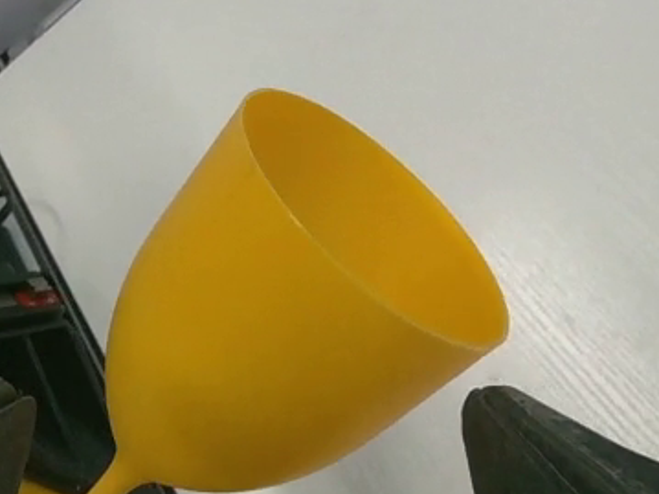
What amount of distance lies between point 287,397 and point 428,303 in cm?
6.5

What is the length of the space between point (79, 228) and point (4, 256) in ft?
0.214

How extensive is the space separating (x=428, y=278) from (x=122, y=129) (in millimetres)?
420

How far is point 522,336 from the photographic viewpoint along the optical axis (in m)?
0.442

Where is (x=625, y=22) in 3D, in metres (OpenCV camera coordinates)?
(0.172, -0.131, 0.489)

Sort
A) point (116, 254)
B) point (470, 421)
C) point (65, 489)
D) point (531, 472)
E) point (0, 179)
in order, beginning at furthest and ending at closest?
1. point (0, 179)
2. point (116, 254)
3. point (65, 489)
4. point (470, 421)
5. point (531, 472)

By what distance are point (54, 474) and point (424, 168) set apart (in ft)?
1.016

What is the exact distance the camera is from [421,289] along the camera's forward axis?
0.749 ft

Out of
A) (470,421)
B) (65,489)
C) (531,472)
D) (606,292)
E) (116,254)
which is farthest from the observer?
(116,254)

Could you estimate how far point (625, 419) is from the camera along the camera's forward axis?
41.1 centimetres

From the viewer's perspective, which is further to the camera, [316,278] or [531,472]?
[316,278]

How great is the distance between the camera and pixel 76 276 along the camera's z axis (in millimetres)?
559

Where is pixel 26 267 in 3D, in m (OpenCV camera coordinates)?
(-0.225, 0.015, 0.571)

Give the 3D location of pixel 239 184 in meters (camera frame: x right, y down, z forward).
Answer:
(-0.020, -0.013, 0.170)

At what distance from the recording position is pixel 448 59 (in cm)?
51.9

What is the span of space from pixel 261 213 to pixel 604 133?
0.353 metres

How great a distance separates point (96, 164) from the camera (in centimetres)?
58.9

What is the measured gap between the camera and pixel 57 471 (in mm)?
260

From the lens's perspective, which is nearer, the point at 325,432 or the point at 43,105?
the point at 325,432

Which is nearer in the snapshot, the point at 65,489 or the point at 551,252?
the point at 65,489

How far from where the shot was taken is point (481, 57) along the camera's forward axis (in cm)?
51.2

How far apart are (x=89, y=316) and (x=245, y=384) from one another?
398 mm

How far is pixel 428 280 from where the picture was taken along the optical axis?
228 mm
